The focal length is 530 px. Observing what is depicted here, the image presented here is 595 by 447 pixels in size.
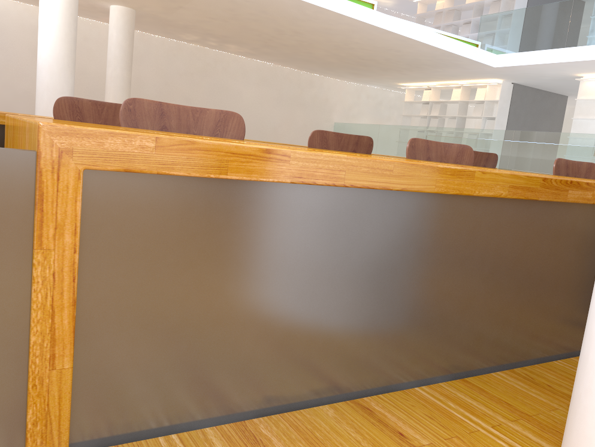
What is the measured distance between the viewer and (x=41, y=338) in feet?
2.07

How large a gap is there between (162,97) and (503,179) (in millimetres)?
11221

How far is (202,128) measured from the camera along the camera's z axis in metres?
1.63

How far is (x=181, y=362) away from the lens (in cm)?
74

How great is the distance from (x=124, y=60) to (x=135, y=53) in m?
1.88

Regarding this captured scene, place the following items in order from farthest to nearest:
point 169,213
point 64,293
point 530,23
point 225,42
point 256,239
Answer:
1. point 225,42
2. point 530,23
3. point 256,239
4. point 169,213
5. point 64,293

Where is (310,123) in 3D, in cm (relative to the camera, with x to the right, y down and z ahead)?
(32, -252, 1340)

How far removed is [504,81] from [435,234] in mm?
10958

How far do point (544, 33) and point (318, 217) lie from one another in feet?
30.8

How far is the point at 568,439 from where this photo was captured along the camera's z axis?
0.72 m

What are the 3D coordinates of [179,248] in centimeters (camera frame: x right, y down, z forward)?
(-16, 3, 71)

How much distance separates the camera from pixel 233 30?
32.6 feet

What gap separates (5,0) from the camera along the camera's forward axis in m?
9.66

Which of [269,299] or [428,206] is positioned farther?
[428,206]

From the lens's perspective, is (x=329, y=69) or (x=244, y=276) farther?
(x=329, y=69)

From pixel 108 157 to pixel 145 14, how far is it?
32.5ft

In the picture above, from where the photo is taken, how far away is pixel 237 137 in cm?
169

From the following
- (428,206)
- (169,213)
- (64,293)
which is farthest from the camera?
(428,206)

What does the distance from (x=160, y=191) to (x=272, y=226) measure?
6.8 inches

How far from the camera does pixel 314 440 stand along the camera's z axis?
2.52ft

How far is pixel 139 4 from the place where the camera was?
8.87 meters

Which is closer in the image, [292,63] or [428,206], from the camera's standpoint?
[428,206]

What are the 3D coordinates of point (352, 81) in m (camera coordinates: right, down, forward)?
(1.40, -3.64, 13.69)
